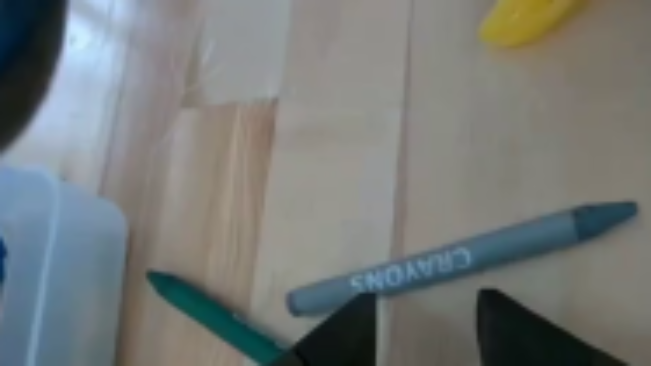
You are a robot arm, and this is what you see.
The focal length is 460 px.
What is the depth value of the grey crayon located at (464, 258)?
111 mm

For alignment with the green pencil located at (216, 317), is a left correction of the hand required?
yep

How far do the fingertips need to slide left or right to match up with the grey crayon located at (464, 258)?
right by 8 mm

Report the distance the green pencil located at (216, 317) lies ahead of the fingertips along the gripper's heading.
18 mm

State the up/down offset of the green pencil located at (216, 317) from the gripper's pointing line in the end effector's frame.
down by 11 mm

